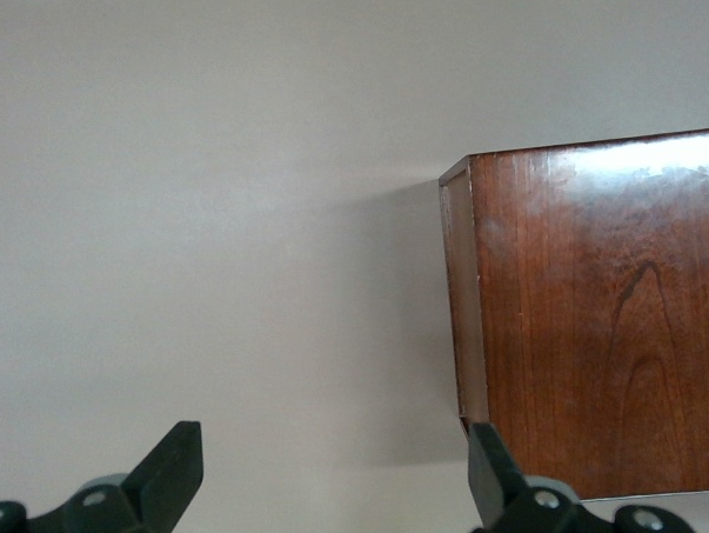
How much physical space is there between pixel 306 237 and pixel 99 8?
0.419 metres

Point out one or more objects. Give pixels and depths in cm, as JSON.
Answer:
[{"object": "box", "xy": [595, 317], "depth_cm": 41.8}]

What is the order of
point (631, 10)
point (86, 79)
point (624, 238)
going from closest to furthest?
1. point (624, 238)
2. point (631, 10)
3. point (86, 79)

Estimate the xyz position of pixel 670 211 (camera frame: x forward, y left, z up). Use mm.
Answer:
(407, -289, 50)

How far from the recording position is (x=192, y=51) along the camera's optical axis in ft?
2.059

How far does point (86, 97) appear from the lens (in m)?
0.640

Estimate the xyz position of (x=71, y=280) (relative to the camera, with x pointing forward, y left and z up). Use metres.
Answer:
(0.663, 0.410, -0.021)

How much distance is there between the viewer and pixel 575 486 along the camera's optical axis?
1.418 feet

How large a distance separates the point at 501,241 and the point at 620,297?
0.402 feet

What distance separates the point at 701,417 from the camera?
419mm

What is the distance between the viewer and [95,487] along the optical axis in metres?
0.113

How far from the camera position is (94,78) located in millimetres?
638

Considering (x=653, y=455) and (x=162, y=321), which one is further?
(x=162, y=321)

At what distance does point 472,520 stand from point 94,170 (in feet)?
2.439

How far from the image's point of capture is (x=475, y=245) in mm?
420

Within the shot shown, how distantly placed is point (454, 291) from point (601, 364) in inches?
7.97

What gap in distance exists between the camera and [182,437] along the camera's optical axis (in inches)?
5.51

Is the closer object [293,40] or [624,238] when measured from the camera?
[624,238]
